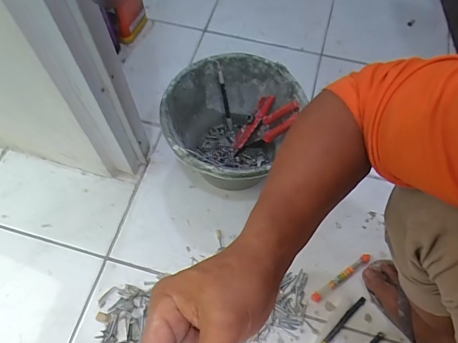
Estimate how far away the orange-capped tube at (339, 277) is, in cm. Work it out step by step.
Edges: (312, 300), (369, 255)
True size ≈ 13.1 cm
Size in the image = √((369 − 312)² + (300 − 255)²) = 73 px
Focal length ≈ 370 px
Distance from the camera = focal length × true size ÷ size in the image = 370 × 13.1 ÷ 73 = 66.4 cm
